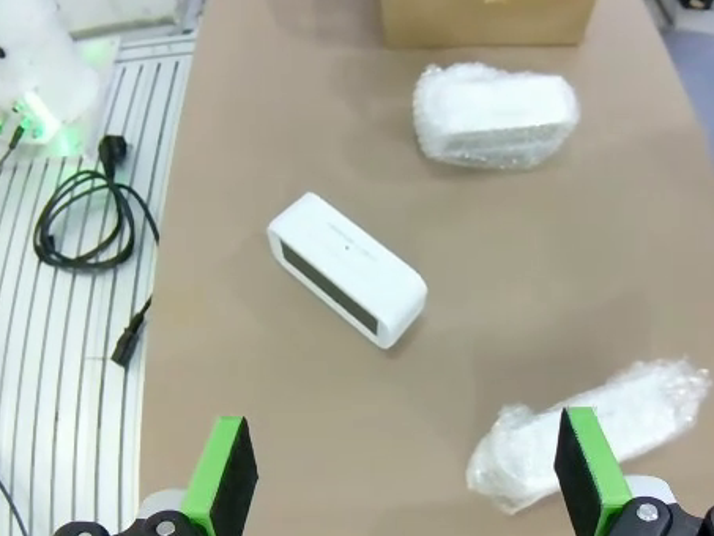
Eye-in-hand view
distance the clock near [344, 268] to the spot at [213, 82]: 32 cm
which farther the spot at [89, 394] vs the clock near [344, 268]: The spot at [89, 394]
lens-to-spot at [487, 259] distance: 52 cm
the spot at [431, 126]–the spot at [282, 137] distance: 17 cm
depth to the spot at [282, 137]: 59 cm
